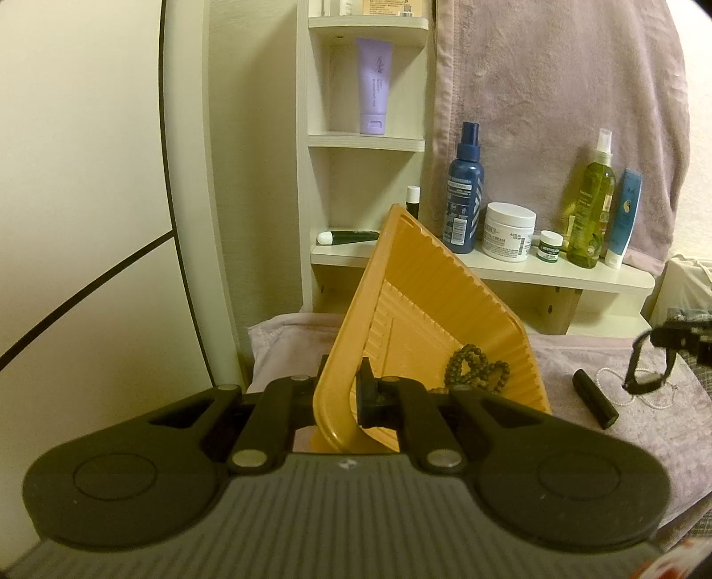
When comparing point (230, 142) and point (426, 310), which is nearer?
point (426, 310)

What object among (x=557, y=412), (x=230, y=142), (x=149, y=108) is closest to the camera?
(x=557, y=412)

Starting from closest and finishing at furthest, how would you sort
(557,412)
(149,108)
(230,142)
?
(557,412) < (149,108) < (230,142)

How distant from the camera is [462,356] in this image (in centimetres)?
32.1

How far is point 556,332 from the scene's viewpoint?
1.240 feet

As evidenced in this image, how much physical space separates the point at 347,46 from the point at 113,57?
0.932 ft

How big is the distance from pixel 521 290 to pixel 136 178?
549mm

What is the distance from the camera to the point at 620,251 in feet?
1.124

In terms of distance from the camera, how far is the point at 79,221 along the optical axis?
0.261 metres

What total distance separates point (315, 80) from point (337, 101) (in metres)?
0.064

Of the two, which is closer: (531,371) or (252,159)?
(531,371)

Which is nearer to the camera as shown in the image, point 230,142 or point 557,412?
point 557,412

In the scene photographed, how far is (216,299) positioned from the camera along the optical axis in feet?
1.642

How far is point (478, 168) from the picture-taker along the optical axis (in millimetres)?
333

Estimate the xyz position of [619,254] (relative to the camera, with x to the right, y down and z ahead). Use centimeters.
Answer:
(38.0, -3.9, 34.5)

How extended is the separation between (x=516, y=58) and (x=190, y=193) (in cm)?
46.7

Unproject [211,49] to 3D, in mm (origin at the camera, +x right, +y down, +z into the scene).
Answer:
(-190, -321, 344)

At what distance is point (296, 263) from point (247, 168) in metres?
0.160

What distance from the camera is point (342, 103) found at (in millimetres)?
362

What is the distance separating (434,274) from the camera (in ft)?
1.100

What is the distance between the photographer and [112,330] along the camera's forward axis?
1.066 feet

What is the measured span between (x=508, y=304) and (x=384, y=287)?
0.799 ft

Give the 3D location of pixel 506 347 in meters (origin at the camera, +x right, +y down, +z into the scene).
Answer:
(0.177, 0.073, 0.335)
